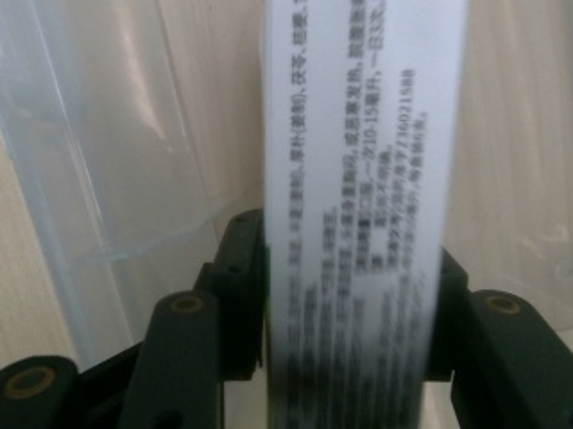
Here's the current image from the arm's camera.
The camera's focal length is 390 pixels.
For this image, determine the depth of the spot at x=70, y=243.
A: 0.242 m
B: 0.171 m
B
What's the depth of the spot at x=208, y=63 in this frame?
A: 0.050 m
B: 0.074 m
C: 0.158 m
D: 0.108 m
C
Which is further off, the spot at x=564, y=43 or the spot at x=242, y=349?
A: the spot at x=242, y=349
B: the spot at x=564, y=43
B
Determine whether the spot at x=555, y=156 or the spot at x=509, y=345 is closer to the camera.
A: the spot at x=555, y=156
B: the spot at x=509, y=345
B
